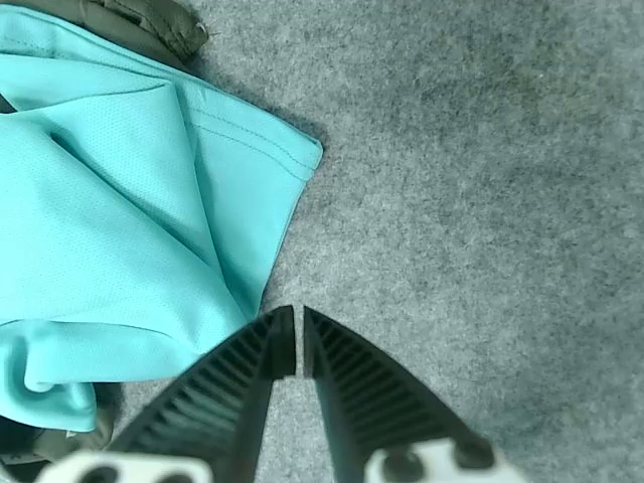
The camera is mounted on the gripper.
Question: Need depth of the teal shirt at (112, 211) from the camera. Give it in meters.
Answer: ~0.158 m

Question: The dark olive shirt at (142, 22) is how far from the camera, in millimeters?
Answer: ~162 mm

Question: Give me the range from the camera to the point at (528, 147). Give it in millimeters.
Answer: ~171 mm

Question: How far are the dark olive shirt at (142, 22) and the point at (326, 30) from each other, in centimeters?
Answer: ~6.5 cm

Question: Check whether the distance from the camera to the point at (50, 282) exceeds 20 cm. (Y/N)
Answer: N

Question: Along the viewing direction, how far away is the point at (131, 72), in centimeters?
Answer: ~15.8 cm

